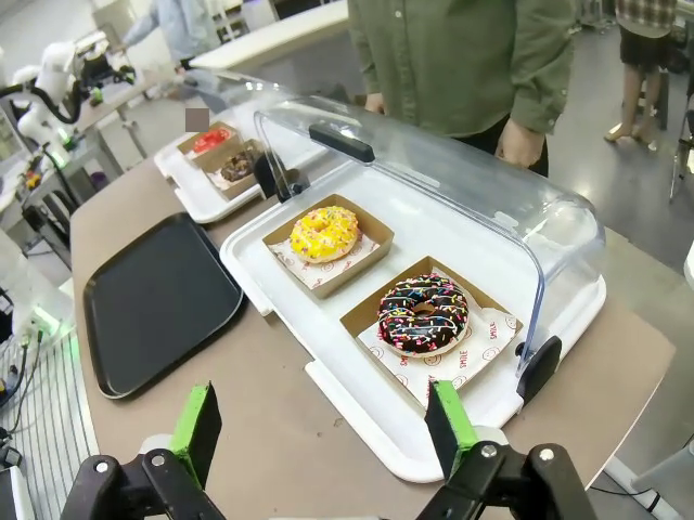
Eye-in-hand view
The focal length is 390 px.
(1) For a two-finger grasp, how wide is the chocolate donut at (x=415, y=333) in mm? No need to be exact. Tell me briefly.
Solution: 89 mm wide.
(2) Let's figure out how wide the yellow donut at (x=323, y=235) is. I need it in mm. No need to be exact. Tell me briefly.
Solution: Maybe 88 mm.
